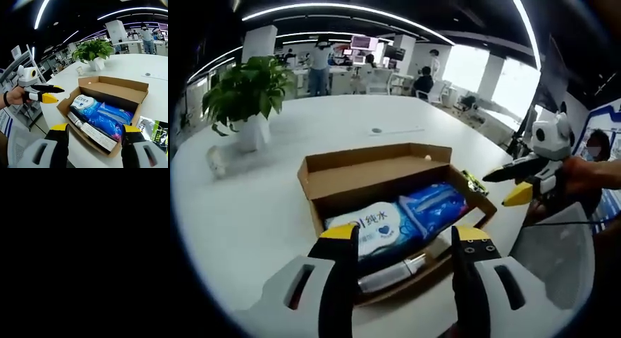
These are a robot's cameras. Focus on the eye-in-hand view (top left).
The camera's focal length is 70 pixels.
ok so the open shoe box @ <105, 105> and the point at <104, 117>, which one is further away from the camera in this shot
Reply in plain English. the open shoe box @ <105, 105>
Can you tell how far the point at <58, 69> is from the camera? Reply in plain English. Maybe 475.7 cm.
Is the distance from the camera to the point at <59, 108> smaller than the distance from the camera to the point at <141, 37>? yes
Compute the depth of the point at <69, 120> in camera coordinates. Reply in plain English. About 29.7 cm from the camera.
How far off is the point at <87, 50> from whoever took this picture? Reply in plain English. The depth is 58.4 cm.
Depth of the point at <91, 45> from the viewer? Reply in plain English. It's 56.1 cm away.
